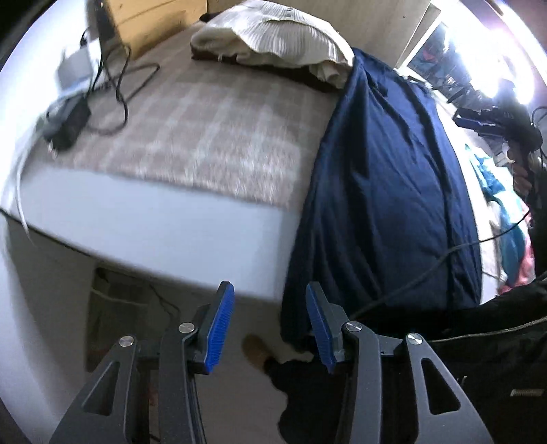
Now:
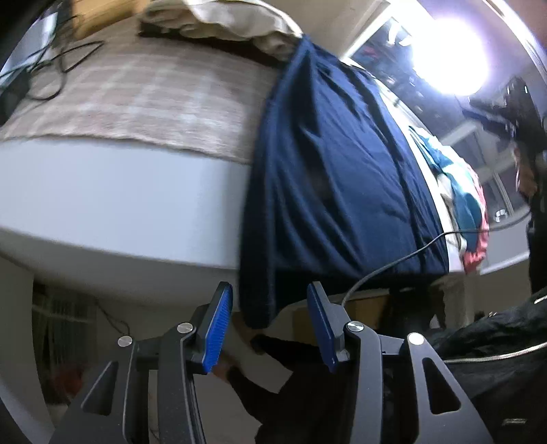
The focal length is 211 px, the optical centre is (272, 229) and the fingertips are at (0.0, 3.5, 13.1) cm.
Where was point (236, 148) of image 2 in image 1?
[290, 197]
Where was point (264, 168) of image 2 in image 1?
[312, 221]
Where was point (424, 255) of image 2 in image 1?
[452, 293]
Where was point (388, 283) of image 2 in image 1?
[411, 317]
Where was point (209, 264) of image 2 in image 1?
[259, 298]
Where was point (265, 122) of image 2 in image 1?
[316, 169]
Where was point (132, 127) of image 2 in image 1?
[200, 173]
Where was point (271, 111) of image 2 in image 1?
[322, 155]
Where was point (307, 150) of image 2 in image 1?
[353, 195]
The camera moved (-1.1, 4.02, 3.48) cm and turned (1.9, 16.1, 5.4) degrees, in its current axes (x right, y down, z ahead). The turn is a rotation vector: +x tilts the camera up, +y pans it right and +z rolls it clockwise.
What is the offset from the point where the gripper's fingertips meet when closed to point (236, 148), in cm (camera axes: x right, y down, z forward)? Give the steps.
Same point in image 1: (290, 197)
Lens distortion: too large to triangulate
Depth by eye ≈ 15.5 cm
Right of the camera ≈ -2.9 cm
Down from the camera ≈ -6.4 cm
From the fingertips = (right, down, depth) − fingertips = (-2.9, -6.4, 15.5) − (0.0, 3.5, 13.1) = (-2.9, -9.9, 2.4) cm
Is that point where the fingertips would close? no
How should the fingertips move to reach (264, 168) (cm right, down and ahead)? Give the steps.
Same point in image 1: (312, 221)
Lens distortion: small
Corrected for the turn = (312, 221) rotated by (-1.9, -16.1, -5.4) degrees = (252, 227)
Shift in y = 227 − 168 = 59 px
Pixels from centre = 227 − 229 = -2 px
Depth = (focal length × move down − pixels from centre × move ahead) / shift = (211 × 4.02 − (-2) × 3.48) / 59 = (848.22 − (-6.96)) / 59 = 855.18 / 59 = 14.5 cm
Right of the camera = (x − centre x) × depth / focal length = (264 − 272) × 14.5 / 211 = -0.5 cm
Down from the camera = (y − centre y) × depth / focal length = (168 − 229) × 14.5 / 211 = -4.2 cm
From the fingertips = (right, down, depth) − fingertips = (-0.5, -4.2, 14.5) − (0.0, 3.5, 13.1) = (-0.5, -7.7, 1.4) cm
Is that point where the fingertips would close? no
